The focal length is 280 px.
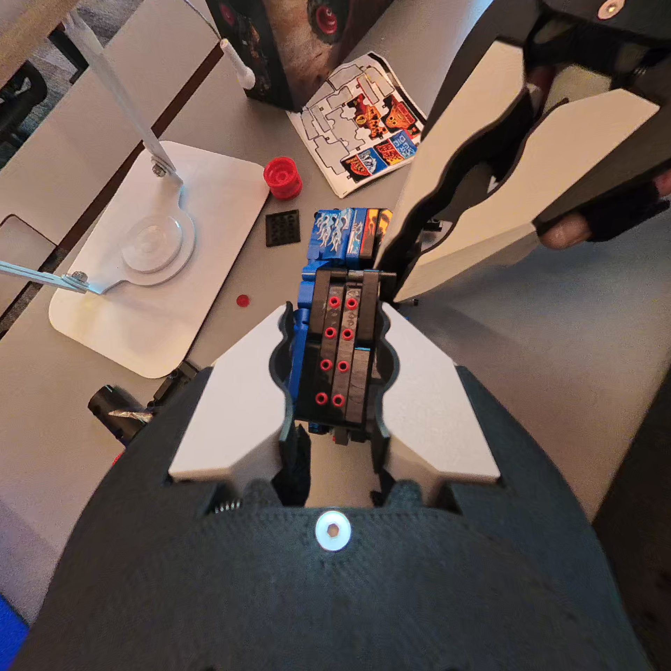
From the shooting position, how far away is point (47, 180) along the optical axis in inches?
13.07

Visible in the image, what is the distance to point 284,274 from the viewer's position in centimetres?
25.2

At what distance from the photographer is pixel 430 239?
234 millimetres

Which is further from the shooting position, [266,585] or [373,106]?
[373,106]

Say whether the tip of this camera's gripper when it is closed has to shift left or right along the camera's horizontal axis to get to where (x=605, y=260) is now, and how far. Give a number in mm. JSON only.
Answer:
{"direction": "right", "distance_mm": 200}

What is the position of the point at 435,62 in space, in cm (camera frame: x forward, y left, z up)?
(27.5, -9.8, 26.7)

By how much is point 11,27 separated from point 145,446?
19.2 centimetres

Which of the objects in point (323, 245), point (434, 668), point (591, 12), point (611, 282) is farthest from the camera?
point (611, 282)

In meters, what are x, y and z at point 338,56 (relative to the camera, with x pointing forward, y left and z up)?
(0.287, -0.003, 0.285)

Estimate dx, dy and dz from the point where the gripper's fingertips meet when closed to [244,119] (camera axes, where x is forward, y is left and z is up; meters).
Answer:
(0.149, 0.098, 0.215)

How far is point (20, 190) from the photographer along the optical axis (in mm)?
336

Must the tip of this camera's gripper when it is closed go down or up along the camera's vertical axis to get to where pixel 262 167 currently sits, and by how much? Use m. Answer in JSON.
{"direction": "up", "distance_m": 0.150}

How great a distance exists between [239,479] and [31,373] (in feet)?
1.134

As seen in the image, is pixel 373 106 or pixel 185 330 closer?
pixel 185 330

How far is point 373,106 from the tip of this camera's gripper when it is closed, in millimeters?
245

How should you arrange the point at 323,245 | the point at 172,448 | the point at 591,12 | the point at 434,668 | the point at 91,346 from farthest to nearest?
1. the point at 91,346
2. the point at 323,245
3. the point at 591,12
4. the point at 172,448
5. the point at 434,668

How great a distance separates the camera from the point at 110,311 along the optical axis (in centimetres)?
27.0

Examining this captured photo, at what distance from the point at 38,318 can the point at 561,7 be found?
43.7 centimetres

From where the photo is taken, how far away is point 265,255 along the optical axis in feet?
0.852

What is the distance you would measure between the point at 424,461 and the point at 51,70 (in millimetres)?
2730

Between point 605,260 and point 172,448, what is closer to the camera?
point 172,448

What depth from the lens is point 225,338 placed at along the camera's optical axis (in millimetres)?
248

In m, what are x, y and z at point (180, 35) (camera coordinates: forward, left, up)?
(0.349, 0.192, 0.372)

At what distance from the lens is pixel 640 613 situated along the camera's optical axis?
0.147 m

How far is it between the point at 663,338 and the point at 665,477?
0.091 m

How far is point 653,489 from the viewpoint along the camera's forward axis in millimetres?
162

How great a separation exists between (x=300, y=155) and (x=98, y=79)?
314mm
